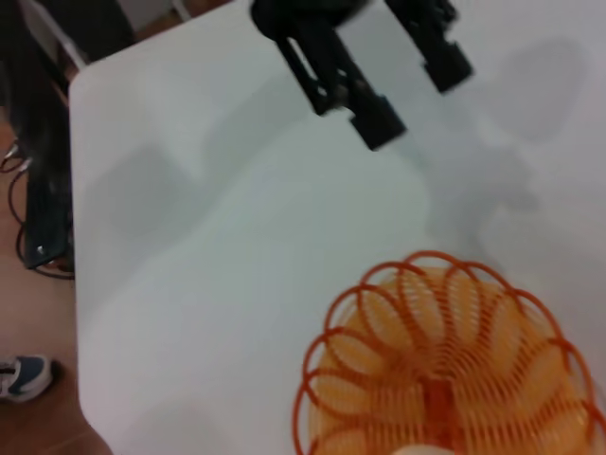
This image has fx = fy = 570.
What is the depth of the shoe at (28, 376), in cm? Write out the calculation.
True size ≈ 9.4 cm
Edges: (28, 355), (28, 400)
Size in pixels = 400 - 355 = 45 px
Distance = focal length * true size / size in pixels = 570 * 9.4 / 45 = 119.1 cm
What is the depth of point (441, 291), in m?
0.32
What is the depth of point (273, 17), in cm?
24.5
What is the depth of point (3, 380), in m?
1.23
